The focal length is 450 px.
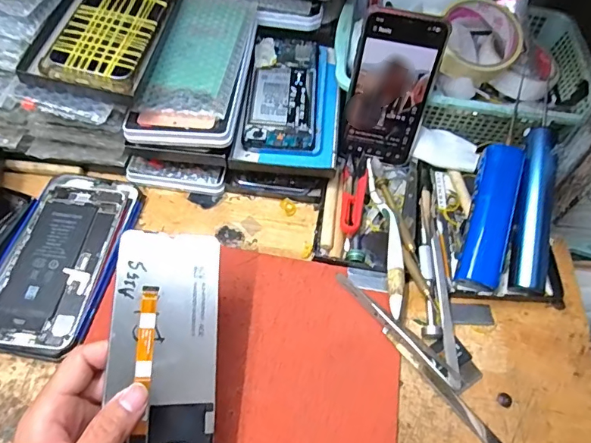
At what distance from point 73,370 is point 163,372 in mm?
55

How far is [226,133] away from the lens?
0.41 meters

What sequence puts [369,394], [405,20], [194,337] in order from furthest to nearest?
[405,20] > [369,394] > [194,337]

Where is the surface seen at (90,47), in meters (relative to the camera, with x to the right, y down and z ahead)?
(-0.179, -0.152, 0.395)

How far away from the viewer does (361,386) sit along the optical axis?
35.5cm

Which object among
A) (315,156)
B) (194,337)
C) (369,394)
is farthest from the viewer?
(315,156)

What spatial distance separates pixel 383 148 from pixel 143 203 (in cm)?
24.8

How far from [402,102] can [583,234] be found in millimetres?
317

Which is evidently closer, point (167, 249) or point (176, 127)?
point (167, 249)

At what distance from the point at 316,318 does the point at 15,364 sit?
24.2 cm

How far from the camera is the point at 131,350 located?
298 mm

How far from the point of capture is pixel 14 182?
1.467 feet

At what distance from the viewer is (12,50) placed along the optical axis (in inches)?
14.97

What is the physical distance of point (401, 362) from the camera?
1.211 feet

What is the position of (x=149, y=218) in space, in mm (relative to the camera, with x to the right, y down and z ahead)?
(-141, -3, 437)

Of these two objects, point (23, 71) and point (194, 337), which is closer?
point (194, 337)

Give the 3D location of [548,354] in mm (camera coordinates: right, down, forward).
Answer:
(212, 112, 379)

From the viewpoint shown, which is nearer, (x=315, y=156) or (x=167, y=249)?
(x=167, y=249)

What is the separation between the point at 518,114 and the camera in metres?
0.44

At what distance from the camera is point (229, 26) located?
1.508ft

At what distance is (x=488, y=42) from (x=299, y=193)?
0.28 metres

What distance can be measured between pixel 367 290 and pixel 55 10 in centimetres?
37.4

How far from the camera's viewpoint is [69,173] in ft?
1.50
